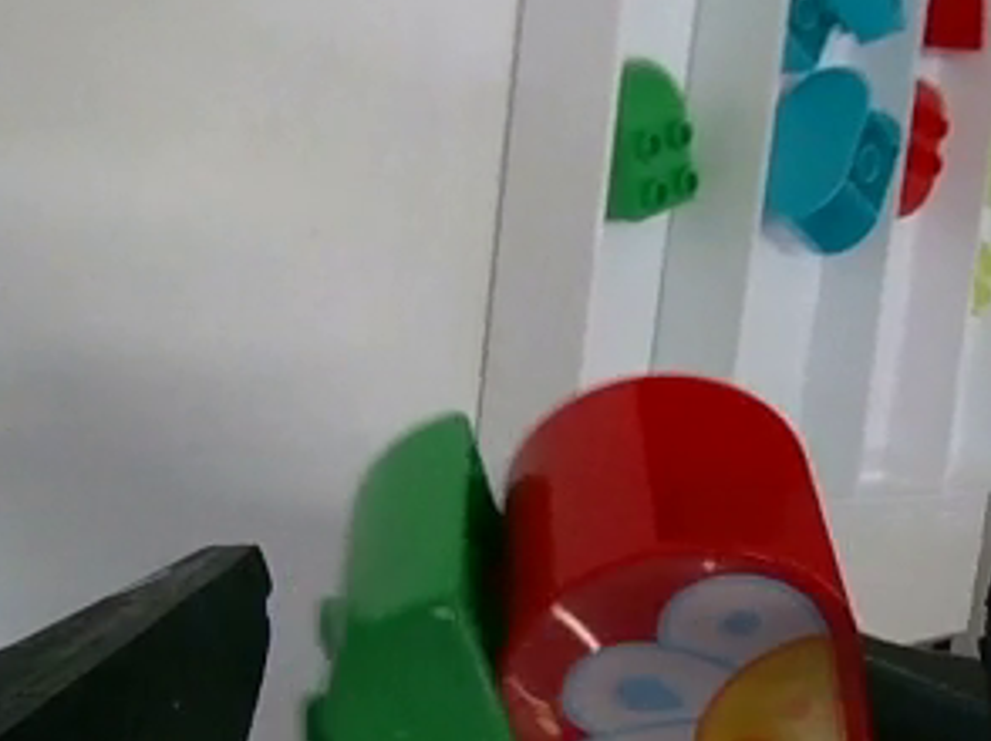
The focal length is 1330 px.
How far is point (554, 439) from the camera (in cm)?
15.7
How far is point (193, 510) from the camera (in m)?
0.341
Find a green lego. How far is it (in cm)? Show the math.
Location: (652, 146)
Endpoints: (652, 62), (652, 213)
Size in the image = 213 - 62 = 151 px
Real size ≈ 4.9 cm
Depth = focal length · real size / size in the image = 1330 · 4.9 / 151 = 43.2 cm
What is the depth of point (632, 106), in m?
0.419
